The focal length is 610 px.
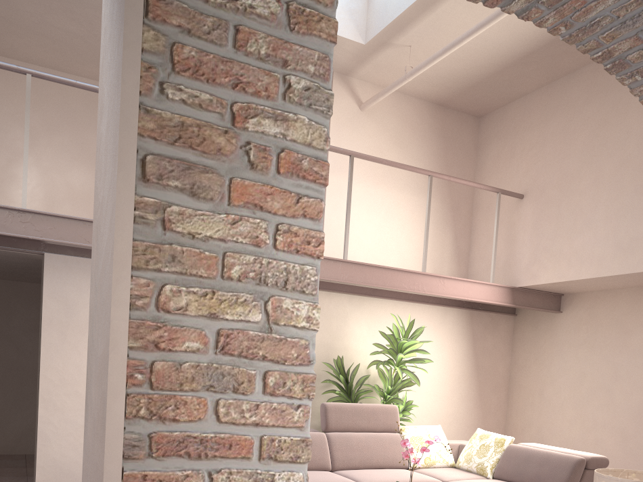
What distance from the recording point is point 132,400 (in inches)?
46.4

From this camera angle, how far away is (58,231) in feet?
15.3

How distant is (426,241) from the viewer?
6.12m

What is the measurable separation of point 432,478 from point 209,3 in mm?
4309

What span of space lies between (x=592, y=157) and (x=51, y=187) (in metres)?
5.55

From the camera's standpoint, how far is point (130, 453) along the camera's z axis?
1157 mm

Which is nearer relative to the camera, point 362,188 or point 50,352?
point 50,352

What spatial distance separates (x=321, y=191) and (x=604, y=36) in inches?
57.2

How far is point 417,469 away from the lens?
5196 millimetres

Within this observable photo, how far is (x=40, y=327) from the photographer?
5073 millimetres

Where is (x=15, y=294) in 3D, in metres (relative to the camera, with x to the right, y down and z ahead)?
(-3.54, 0.62, 7.25)

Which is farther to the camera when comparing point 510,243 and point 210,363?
point 510,243

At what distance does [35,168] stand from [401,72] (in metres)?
3.98

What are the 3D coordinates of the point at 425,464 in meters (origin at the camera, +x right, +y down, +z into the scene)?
(0.94, 1.97, 5.23)

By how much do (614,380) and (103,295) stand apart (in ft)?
19.5

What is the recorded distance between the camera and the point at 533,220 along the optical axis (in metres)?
6.55

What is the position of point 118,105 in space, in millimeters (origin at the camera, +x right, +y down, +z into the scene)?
(-387, -249, 1286)

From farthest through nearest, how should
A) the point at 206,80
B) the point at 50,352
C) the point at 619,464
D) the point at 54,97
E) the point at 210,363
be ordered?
the point at 54,97
the point at 619,464
the point at 50,352
the point at 206,80
the point at 210,363

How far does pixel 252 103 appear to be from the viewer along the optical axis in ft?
4.58

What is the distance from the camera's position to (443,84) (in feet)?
22.8

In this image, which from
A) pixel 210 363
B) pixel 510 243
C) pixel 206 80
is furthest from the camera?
pixel 510 243

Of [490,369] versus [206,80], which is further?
[490,369]

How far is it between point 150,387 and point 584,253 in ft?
17.9
